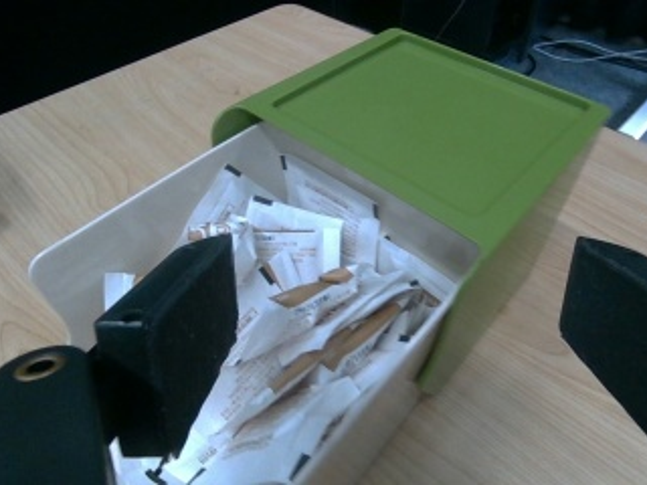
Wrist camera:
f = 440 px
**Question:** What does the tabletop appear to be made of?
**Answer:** Wood or wood-look laminate

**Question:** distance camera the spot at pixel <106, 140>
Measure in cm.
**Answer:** 42.1 centimeters

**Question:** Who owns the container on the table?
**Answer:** Can't tell from the photo

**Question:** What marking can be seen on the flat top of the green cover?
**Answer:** It has a rectangular outline set just inside its edges.

